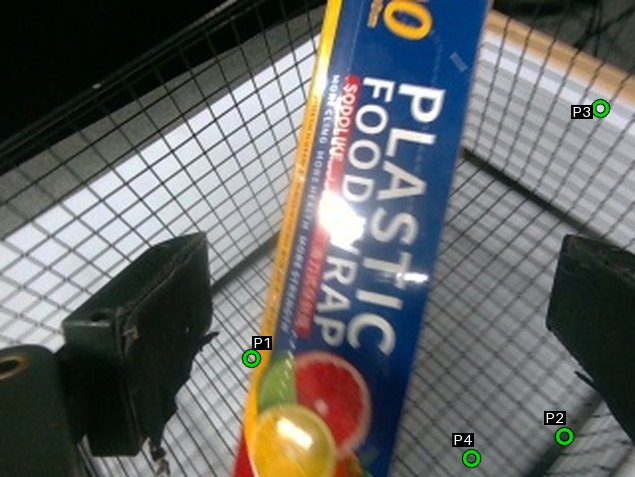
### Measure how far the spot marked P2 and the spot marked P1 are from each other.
Estimated: 0.175 m.

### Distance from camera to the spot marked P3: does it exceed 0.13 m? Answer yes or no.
yes

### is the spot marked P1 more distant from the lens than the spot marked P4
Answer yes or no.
yes

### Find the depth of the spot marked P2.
The depth is 0.214 m.

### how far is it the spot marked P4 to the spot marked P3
They're about 0.195 m apart.

